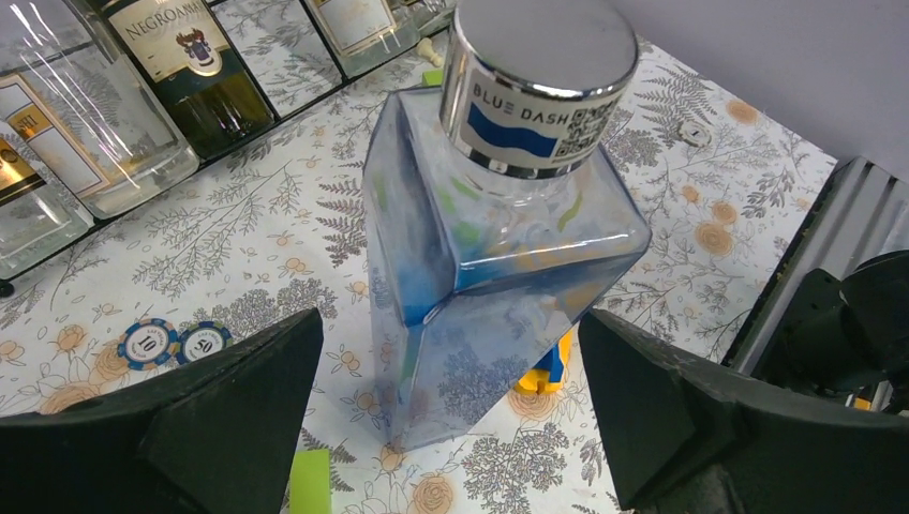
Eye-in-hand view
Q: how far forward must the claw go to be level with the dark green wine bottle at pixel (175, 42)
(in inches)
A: 10.5
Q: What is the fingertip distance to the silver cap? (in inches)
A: 3.6
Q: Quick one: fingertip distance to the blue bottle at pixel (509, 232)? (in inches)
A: 2.3
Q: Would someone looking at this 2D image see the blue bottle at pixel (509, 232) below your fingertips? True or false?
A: False
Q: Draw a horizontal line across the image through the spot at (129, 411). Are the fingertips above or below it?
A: Above
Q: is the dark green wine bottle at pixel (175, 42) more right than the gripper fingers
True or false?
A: False
